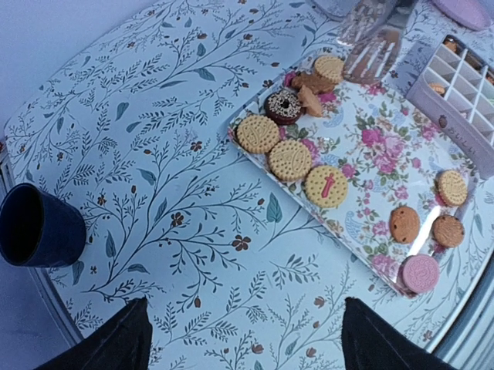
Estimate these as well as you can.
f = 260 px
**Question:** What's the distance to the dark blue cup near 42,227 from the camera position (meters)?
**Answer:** The depth is 0.200 meters.

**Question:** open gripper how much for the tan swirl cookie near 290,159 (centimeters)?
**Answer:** roughly 4.7 centimeters

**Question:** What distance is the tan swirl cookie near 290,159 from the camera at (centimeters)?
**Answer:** The depth is 28.3 centimeters.

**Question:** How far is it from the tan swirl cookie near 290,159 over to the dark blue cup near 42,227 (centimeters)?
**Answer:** About 26.8 centimeters.

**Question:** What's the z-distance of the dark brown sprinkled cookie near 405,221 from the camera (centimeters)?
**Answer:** Looks like 25.8 centimeters.

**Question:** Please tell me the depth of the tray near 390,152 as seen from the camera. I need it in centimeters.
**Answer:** 29.1 centimeters.

